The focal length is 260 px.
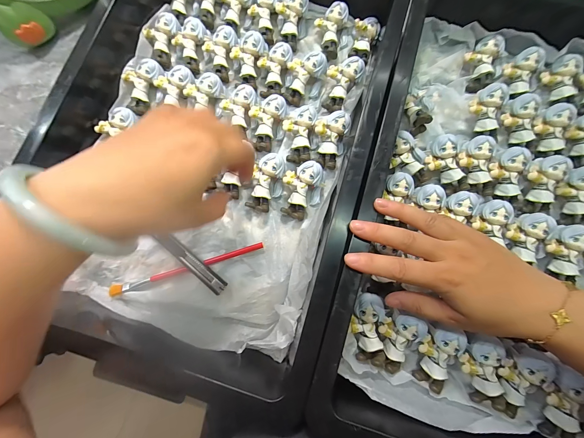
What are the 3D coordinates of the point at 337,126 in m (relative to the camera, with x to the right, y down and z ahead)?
(0.047, -0.098, 0.269)

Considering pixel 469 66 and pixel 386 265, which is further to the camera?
pixel 469 66

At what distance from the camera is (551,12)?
0.959 feet

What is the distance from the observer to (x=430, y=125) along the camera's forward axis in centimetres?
28.7

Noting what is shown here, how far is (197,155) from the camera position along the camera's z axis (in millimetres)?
152

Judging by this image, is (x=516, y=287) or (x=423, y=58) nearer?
(x=516, y=287)

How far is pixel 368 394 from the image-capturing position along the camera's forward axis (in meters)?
0.23

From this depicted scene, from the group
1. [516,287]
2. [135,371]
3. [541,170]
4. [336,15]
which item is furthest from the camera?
[336,15]

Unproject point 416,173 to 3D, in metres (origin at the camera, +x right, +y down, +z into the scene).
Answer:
(0.135, -0.049, 0.277)

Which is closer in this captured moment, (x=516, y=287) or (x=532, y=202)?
(x=516, y=287)

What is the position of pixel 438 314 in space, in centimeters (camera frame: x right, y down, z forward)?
(11.5, 7.5, 20.3)

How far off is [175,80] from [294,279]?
25.6 cm

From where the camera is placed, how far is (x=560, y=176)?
253mm

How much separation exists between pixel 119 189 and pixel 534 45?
415mm

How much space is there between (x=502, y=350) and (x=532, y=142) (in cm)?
21.6

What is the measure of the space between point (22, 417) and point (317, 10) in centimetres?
46.8

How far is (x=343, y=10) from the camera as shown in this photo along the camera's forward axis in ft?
0.96

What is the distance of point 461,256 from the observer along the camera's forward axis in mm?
191

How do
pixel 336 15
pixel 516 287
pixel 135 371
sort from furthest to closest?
pixel 336 15 > pixel 135 371 > pixel 516 287

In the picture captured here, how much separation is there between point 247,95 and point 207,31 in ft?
0.36

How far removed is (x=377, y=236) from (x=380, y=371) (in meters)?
0.14

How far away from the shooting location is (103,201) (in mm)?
127

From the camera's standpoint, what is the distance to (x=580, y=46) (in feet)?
0.87
